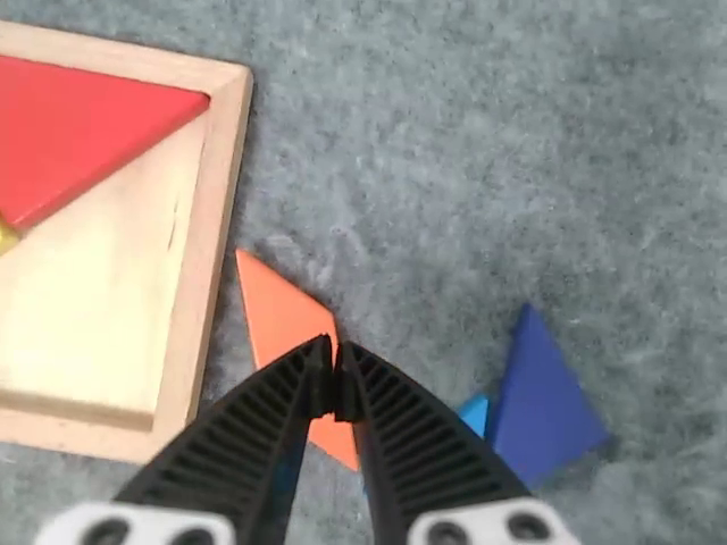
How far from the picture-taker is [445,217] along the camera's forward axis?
165mm

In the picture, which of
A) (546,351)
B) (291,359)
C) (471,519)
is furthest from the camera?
(546,351)

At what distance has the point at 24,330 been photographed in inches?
6.21

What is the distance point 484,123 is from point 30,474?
0.181m

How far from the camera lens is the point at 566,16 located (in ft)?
0.549

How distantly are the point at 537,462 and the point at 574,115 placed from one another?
0.111m

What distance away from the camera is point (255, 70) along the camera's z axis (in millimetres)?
164

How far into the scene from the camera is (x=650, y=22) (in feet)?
0.551

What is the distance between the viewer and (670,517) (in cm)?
16.6

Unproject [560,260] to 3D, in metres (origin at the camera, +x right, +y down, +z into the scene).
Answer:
(0.060, -0.004, 0.166)

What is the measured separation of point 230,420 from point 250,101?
0.103 meters

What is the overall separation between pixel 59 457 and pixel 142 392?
0.033 m

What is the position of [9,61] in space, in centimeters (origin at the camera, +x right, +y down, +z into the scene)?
(-10.9, -6.3, 15.1)

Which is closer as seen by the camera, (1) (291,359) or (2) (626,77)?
(1) (291,359)

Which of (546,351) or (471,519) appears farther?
(546,351)

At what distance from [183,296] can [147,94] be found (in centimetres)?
6.1

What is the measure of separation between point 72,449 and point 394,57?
0.506 feet

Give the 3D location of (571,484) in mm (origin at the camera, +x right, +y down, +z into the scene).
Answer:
(63, 68, 165)

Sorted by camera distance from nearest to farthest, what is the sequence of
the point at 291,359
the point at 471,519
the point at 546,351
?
the point at 471,519, the point at 291,359, the point at 546,351

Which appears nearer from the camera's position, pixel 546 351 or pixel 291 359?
pixel 291 359

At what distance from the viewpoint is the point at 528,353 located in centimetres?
15.8

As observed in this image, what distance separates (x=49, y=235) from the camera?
0.520 feet

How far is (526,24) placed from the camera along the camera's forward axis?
0.167 meters
